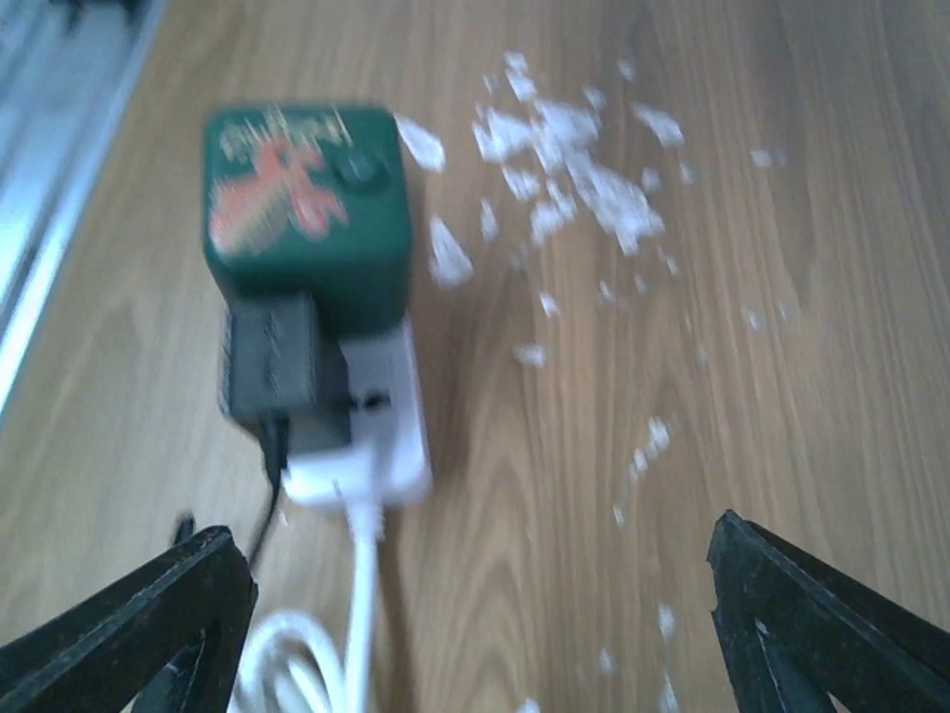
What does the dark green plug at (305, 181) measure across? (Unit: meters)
0.055 meters
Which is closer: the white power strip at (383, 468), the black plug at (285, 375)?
the black plug
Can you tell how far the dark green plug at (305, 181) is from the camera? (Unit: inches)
6.3 inches
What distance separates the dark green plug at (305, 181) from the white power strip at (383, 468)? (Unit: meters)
0.092 meters
